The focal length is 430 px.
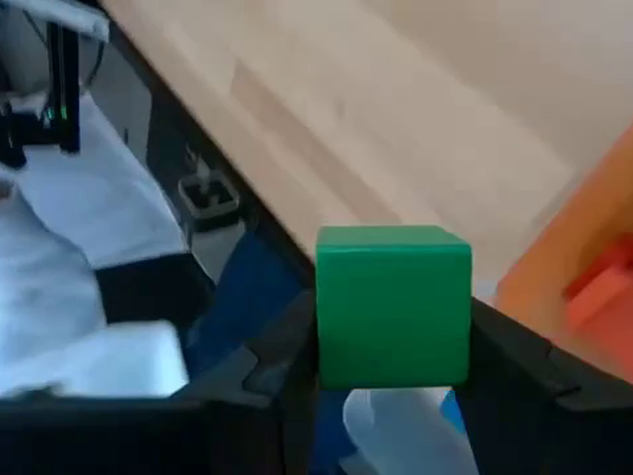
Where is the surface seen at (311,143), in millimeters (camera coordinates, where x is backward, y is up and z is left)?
(-329, 72, 3)

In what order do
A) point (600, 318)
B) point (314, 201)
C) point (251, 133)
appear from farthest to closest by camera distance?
point (251, 133), point (314, 201), point (600, 318)

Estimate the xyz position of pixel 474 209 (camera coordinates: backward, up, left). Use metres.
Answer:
(-0.240, 0.016, -0.091)

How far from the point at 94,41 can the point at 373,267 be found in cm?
68.4

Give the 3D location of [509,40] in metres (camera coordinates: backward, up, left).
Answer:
(-0.202, 0.097, -0.095)

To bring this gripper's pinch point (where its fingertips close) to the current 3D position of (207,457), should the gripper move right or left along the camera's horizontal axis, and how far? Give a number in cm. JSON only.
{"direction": "left", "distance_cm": 2.8}

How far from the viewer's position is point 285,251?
0.384m

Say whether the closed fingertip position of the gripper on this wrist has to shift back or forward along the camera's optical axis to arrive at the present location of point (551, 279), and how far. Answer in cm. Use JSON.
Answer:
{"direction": "forward", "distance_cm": 10.3}

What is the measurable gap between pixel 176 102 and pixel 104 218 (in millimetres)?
2112

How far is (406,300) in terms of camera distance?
8.1 centimetres

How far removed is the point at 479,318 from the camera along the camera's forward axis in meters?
0.084

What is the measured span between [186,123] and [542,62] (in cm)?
37.5

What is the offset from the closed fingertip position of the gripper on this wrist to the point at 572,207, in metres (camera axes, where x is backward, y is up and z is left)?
(-0.090, 0.033, -0.105)

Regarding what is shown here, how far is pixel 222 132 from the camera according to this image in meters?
0.423

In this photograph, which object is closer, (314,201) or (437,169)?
(437,169)

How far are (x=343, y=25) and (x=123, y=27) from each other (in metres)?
0.381

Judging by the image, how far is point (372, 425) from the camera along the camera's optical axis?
262mm

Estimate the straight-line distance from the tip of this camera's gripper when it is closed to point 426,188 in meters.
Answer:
0.168

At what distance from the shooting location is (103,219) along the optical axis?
2.351 m

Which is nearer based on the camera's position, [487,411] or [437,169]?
[487,411]

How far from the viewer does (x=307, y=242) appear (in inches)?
14.38

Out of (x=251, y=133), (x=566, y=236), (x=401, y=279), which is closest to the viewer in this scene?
(x=401, y=279)

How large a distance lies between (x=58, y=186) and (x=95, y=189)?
0.564 ft

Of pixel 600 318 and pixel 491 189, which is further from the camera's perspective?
pixel 491 189

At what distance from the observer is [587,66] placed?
0.180 meters

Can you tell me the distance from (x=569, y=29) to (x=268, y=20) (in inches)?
8.81

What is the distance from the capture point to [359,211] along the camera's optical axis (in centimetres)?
31.0
